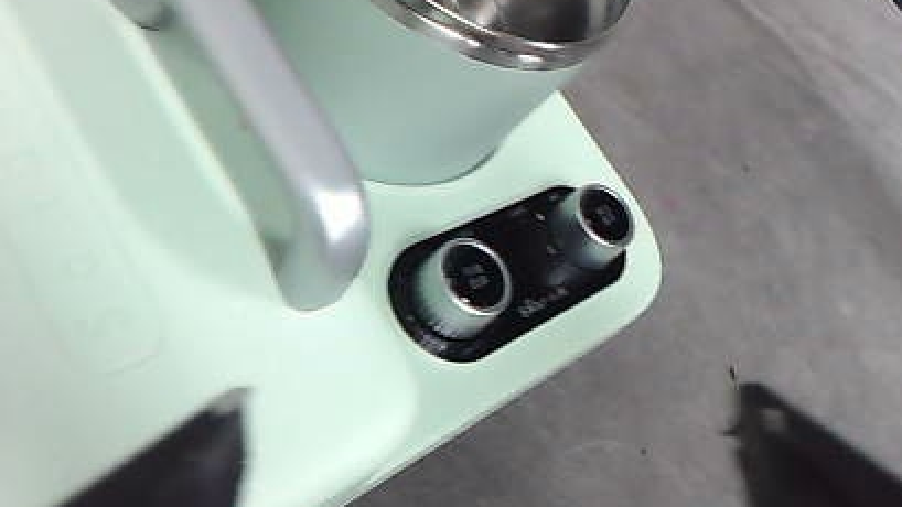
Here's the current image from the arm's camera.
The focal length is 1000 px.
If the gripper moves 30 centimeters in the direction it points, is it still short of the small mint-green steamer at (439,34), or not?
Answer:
No
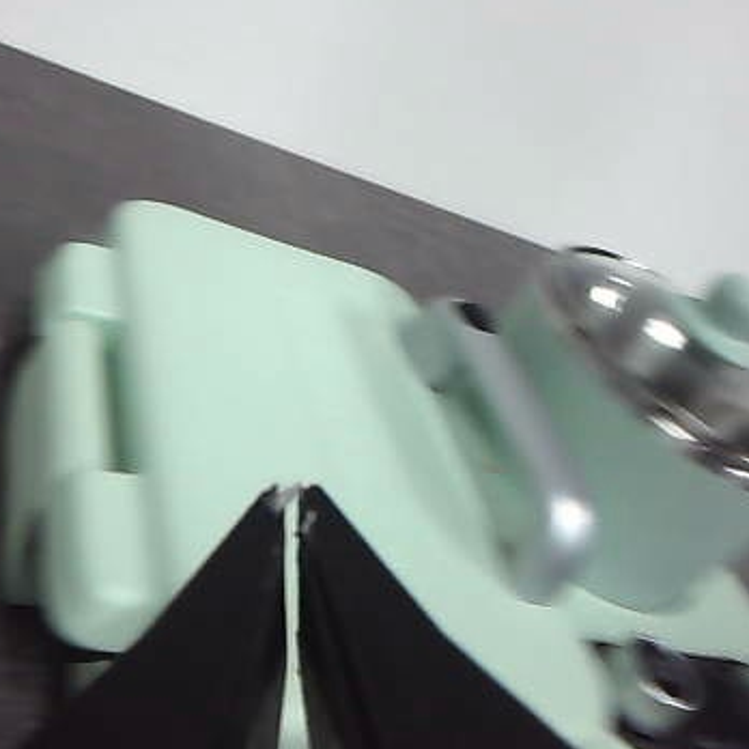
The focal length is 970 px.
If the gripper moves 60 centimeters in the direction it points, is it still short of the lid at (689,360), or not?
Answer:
No
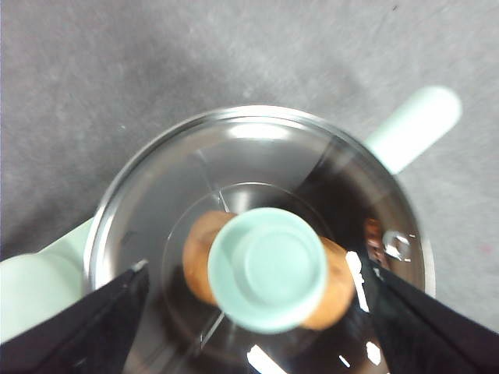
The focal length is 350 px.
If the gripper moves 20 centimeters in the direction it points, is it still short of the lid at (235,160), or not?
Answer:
No
